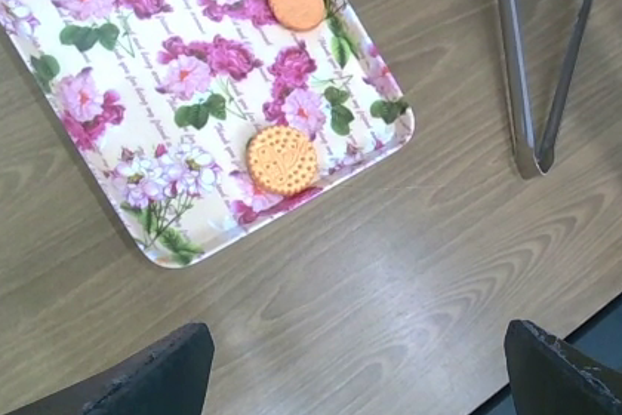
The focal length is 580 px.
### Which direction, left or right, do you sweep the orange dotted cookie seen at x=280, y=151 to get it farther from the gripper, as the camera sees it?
left

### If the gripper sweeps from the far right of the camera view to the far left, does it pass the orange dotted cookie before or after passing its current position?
after

